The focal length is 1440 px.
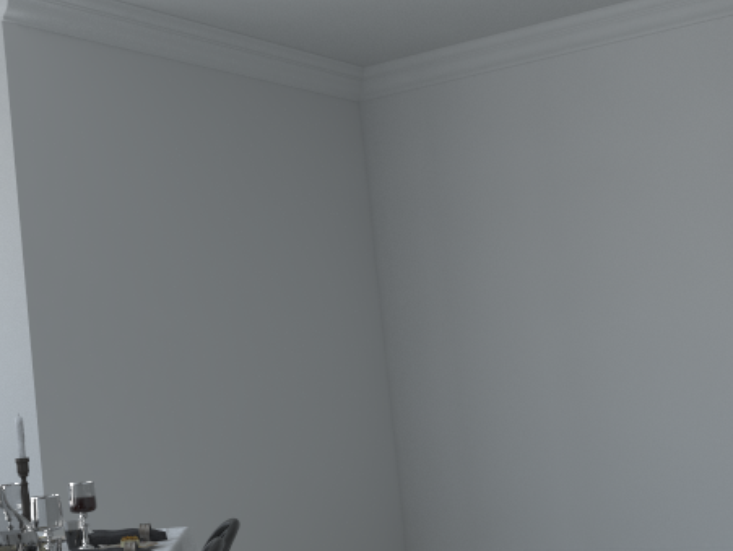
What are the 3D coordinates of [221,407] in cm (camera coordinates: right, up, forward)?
(-79, -72, 785)

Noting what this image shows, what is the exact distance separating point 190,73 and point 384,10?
3.72ft

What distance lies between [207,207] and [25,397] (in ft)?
6.07

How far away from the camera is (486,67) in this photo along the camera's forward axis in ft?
30.1

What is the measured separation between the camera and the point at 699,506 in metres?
8.51

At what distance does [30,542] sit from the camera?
3.79m

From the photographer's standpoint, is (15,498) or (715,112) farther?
(715,112)

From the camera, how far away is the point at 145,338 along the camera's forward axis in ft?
24.1

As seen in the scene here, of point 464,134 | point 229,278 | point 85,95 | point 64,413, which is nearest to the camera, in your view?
point 64,413

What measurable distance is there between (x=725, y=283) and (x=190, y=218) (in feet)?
10.0

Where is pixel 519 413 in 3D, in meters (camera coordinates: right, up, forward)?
(0.93, -0.85, 9.06)

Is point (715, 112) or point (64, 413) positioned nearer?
point (64, 413)

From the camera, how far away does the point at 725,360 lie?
846cm

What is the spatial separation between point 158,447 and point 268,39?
2.59m

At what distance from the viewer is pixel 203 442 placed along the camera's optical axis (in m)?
7.66

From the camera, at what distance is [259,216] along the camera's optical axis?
8.42 meters

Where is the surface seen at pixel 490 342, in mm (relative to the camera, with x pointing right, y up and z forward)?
(761, -419, 9170)

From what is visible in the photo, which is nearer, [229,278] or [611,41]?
[229,278]

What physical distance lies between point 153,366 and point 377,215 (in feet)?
8.68

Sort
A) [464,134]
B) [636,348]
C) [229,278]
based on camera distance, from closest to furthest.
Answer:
[229,278] → [636,348] → [464,134]

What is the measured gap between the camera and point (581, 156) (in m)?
8.90

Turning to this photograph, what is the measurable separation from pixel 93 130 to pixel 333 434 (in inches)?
104

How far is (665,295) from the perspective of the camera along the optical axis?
864cm
